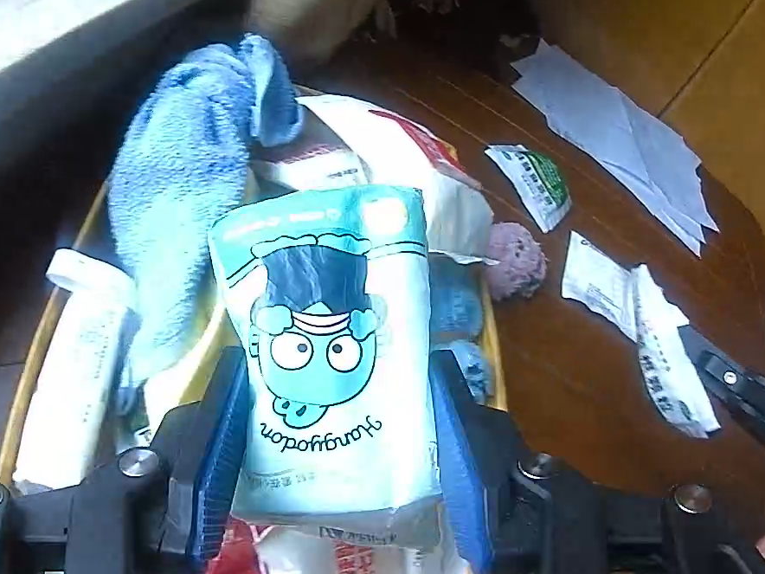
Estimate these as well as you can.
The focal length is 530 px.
i want the pink plush toy at x=518, y=272 where the blue towel at x=177, y=174 is. how far left/right, up/down and forward/back in camera terms? Report lengths in centimetres.

17.9 cm left, 5.1 cm up and 11.0 cm back.

Toward the blue towel at x=177, y=174 in the image: is the cartoon pouch moved up or down?

Up.

Which way along the image's horizontal axis does the cartoon pouch need to go to meet the blue towel at x=177, y=174? Reply with left or right.

Left.

Compared with 1.8 cm, is the cartoon pouch wider? Write 1 for yes and 0 for no.

1

In comparison to the cartoon pouch, how is the blue towel at x=177, y=174 placed relative to the camera: closer or farther?

Farther.

